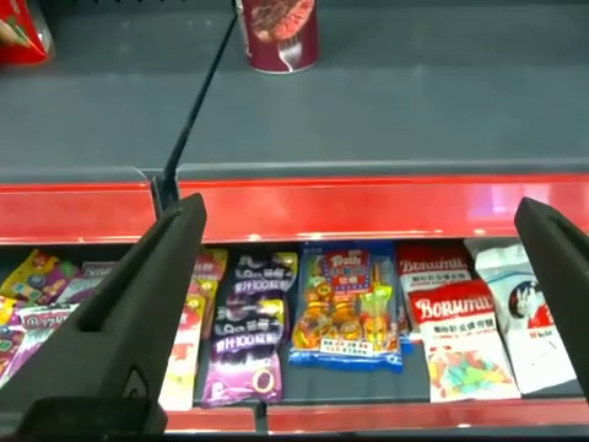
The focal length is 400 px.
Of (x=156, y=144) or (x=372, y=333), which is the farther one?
(x=372, y=333)

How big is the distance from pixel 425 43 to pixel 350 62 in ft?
0.26

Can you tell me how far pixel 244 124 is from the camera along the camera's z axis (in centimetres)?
28.4

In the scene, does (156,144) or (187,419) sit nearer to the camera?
(156,144)

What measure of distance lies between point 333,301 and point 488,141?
0.40 metres

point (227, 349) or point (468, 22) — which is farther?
point (227, 349)

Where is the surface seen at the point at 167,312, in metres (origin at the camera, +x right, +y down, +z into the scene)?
(-0.030, 0.022, 0.099)

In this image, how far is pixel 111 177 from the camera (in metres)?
0.26

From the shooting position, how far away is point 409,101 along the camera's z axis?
29.0 centimetres

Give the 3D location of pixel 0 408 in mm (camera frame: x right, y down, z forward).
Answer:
(-45, 29, 66)

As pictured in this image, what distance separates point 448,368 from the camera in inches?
20.78

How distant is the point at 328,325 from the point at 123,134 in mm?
388

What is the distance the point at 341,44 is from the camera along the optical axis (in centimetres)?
37.0

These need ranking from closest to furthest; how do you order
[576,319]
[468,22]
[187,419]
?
[576,319] → [468,22] → [187,419]

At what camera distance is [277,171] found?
0.25 m

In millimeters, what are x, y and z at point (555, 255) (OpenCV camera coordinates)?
(68, 9, 98)

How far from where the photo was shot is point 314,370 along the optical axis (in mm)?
554

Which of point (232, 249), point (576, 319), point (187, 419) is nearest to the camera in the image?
point (576, 319)

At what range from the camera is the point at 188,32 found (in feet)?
1.37

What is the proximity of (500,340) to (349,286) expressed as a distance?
0.23 meters

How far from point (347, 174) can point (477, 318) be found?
410 mm

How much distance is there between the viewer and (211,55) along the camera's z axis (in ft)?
1.22

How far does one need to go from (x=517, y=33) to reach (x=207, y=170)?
1.070ft
